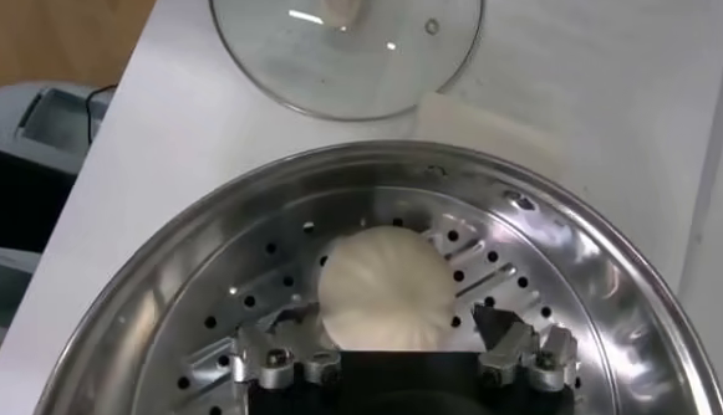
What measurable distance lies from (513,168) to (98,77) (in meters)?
1.343

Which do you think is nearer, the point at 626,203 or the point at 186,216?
the point at 186,216

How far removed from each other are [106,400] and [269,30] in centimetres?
35.8

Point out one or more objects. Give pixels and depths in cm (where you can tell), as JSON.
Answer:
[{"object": "baozi", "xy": [382, 287]}, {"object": "perforated floor", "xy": [597, 277], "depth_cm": 20.9}]

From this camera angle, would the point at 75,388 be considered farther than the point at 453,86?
No

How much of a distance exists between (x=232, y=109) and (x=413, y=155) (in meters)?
0.278

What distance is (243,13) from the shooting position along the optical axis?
1.406 feet

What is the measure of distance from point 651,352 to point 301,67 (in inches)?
14.59

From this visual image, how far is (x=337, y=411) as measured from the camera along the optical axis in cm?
13.2

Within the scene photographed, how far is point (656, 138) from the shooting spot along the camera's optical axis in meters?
0.430

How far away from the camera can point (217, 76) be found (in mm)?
419

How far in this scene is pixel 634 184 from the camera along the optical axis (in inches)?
16.52

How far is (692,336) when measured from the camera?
0.180 m

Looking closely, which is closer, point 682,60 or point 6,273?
point 682,60

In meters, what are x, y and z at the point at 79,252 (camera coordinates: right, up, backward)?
(-0.258, -0.042, -0.384)

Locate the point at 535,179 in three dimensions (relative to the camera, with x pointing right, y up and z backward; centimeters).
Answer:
(8.2, 1.3, -19.1)

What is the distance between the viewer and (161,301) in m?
0.200

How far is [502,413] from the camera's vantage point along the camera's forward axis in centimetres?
13.2
